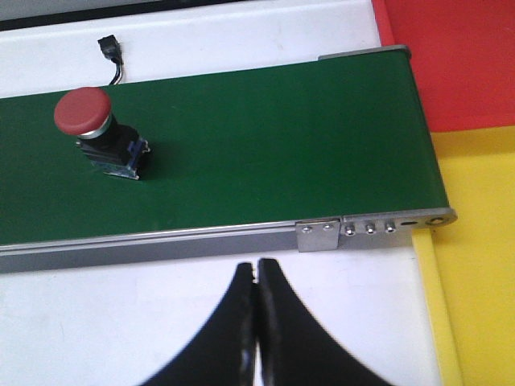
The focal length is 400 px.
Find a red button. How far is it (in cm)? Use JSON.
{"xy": [81, 112], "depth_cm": 25.9}
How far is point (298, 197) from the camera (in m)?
0.296
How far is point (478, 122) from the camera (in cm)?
34.5
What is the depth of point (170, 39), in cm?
48.4
